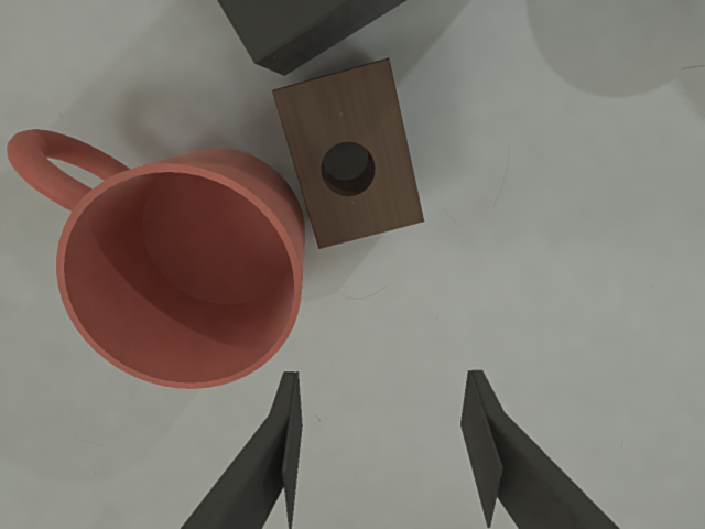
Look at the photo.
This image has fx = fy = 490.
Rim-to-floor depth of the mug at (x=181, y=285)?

6.4cm

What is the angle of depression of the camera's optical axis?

71 deg

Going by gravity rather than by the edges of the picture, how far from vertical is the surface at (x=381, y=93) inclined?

90 deg

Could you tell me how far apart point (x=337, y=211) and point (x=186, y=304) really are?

8.8cm

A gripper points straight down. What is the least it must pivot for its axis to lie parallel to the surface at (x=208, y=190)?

90 deg

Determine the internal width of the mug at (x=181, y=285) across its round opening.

7.4cm

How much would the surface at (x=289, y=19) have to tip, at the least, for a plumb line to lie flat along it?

90 deg

